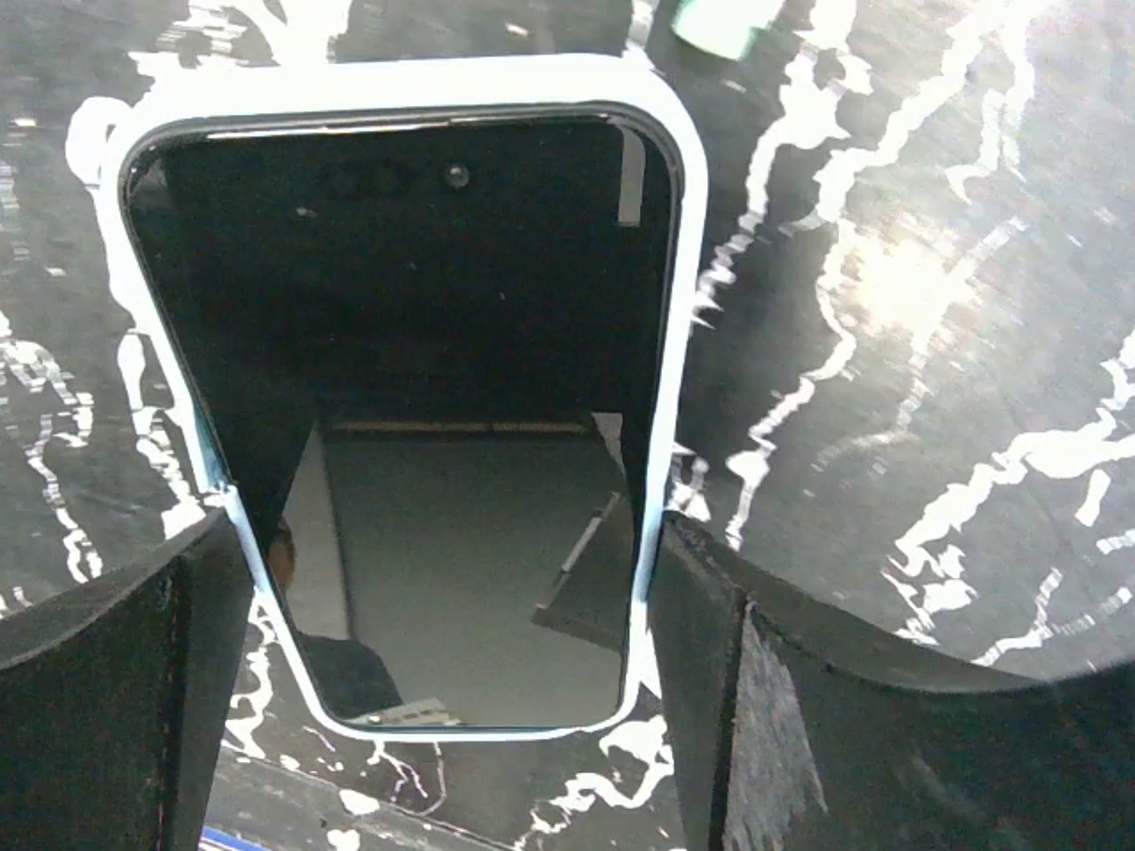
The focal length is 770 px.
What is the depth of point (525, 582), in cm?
13.6
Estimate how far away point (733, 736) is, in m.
0.094
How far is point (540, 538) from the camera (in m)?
0.130
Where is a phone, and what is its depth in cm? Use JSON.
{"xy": [410, 226], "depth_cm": 9.6}
